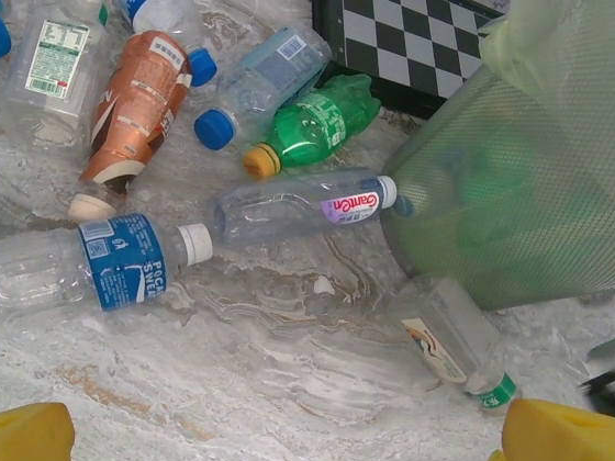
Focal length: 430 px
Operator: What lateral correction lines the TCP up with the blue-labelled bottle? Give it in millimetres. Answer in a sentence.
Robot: Seen from the wrist camera, the blue-labelled bottle is offset from the fingertips by 126 mm to the left.
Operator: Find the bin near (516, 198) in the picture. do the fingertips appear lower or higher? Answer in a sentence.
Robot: In the picture, the fingertips appear lower than the bin near (516, 198).
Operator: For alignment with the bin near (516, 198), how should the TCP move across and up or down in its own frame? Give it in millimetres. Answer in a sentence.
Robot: It's 182 mm to the right and 26 mm down in the gripper's frame.
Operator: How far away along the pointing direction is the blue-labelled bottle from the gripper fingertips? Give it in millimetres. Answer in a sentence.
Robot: The axial distance from the jaws to the blue-labelled bottle is 178 mm.
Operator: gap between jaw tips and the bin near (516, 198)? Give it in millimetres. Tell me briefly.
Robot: Straight-line range from the fingertips to the bin: 318 mm.
